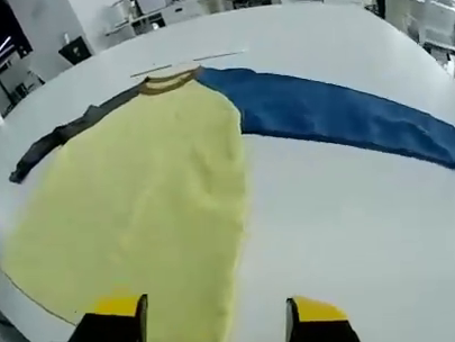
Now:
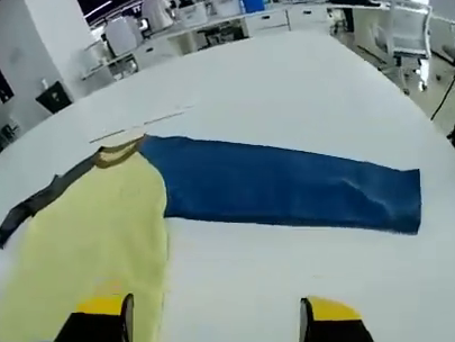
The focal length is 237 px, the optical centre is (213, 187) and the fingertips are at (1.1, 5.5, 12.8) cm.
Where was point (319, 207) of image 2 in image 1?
[396, 140]
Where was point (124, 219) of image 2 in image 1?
[183, 139]
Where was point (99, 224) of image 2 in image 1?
[152, 143]
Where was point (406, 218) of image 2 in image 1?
out of view
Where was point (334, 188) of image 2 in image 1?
[405, 128]
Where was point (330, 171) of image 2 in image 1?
[400, 115]
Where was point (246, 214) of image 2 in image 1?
[330, 136]
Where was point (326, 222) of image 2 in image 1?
[404, 153]
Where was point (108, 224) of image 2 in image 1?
[162, 144]
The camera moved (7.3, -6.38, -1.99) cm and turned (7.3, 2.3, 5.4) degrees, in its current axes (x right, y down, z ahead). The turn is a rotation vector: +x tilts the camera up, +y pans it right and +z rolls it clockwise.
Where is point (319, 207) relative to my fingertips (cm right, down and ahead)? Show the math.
Match in image 1: (396, 140)
Lens distortion: too large to triangulate
Depth by eye ≈ 22.9 cm
Right of the camera ≈ 11.0 cm
Down from the camera ≈ 2.1 cm
From the fingertips = (right, down, depth) - fingertips = (11.0, 2.1, 22.9) - (1.1, 5.5, 12.8) = (9.9, -3.4, 10.1) cm
Between the fingers? no
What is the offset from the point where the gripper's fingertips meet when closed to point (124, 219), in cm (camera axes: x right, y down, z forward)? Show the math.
Match in image 1: (183, 139)
Lens distortion: too large to triangulate
Depth by eye ≈ 30.6 cm
Right of the camera ≈ -12.2 cm
Down from the camera ≈ 4.4 cm
From the fingertips = (right, down, depth) - fingertips = (-12.2, 4.4, 30.6) - (1.1, 5.5, 12.8) = (-13.3, -1.1, 17.8) cm
Between the fingers? no
